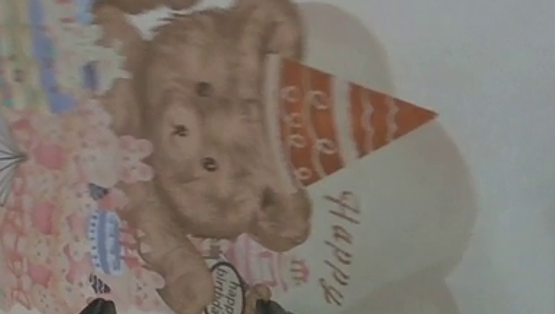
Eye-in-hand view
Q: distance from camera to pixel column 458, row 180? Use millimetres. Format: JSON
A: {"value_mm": 129}
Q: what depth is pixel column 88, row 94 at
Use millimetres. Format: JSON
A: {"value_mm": 177}
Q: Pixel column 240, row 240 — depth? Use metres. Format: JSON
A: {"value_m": 0.153}
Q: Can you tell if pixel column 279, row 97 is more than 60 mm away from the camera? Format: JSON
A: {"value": true}
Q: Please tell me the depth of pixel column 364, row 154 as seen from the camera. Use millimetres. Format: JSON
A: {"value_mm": 137}
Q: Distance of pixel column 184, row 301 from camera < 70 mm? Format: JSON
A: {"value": false}
